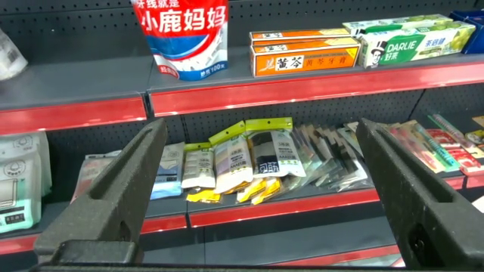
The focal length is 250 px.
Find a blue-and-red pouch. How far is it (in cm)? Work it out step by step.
Position in the image: (181, 34)
Opposite edges: (147, 40), (227, 40)
Size in pixels = 227 − 147 = 80 px
Actual size ≈ 12.8 cm
Distance from the camera = focal length × actual size / size in pixels = 250 × 12.8 / 80 = 40.0 cm
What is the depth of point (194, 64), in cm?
41.8
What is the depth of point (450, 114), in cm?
104.9
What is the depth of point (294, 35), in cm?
45.4
